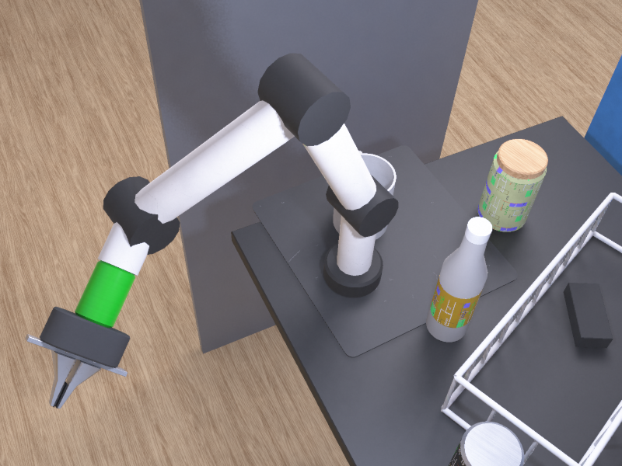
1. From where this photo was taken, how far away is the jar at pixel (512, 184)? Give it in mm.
1099 mm.
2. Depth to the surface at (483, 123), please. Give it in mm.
2685 mm.
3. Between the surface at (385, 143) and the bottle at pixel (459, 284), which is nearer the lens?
The bottle at pixel (459, 284).
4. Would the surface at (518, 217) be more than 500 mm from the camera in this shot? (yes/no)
Yes.
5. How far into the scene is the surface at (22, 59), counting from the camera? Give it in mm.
2823 mm.
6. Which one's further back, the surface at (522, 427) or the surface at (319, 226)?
The surface at (319, 226).
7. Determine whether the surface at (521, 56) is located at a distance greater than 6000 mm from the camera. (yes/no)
No.
